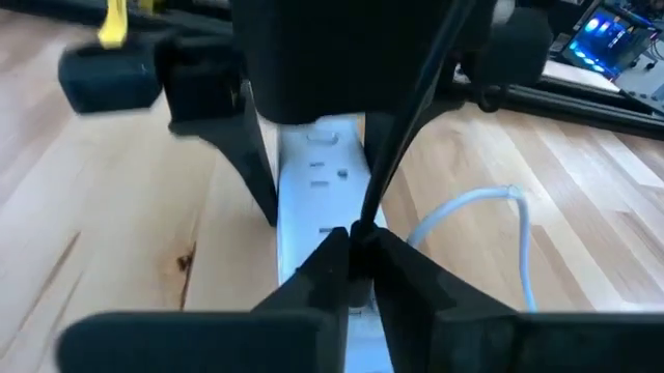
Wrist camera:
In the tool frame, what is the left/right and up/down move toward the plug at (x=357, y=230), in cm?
left by 0.2 cm and up by 0.5 cm

